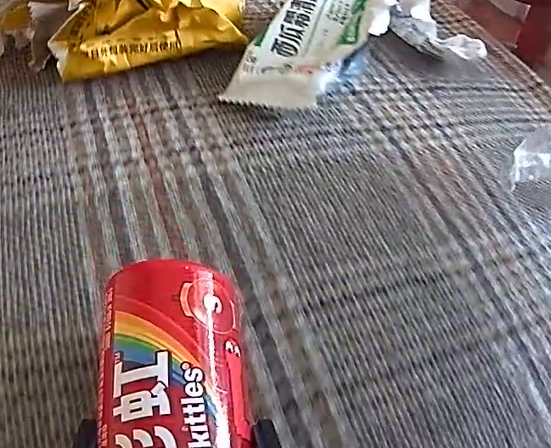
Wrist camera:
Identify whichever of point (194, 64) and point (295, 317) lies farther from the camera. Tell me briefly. It's point (194, 64).
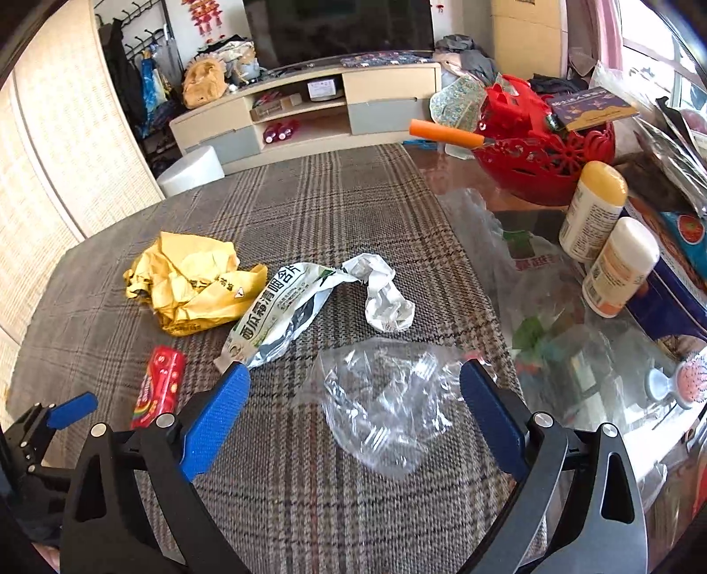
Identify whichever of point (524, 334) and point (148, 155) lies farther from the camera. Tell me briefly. It's point (148, 155).
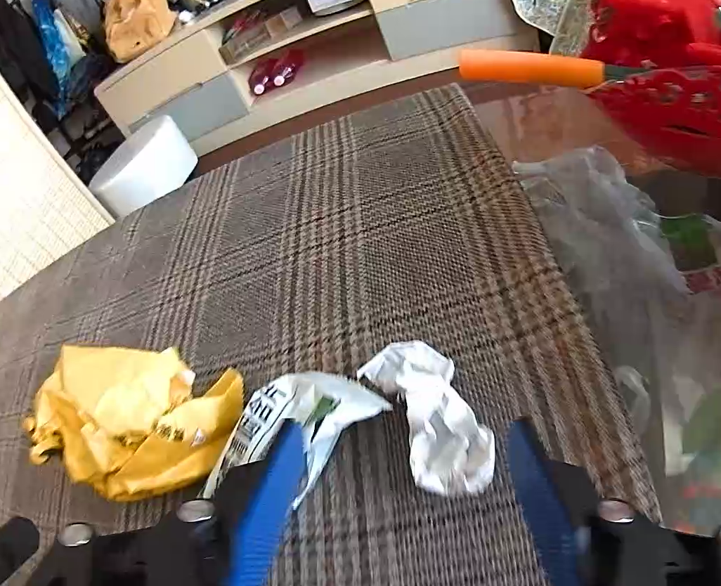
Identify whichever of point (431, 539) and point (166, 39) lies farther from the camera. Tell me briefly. It's point (166, 39).
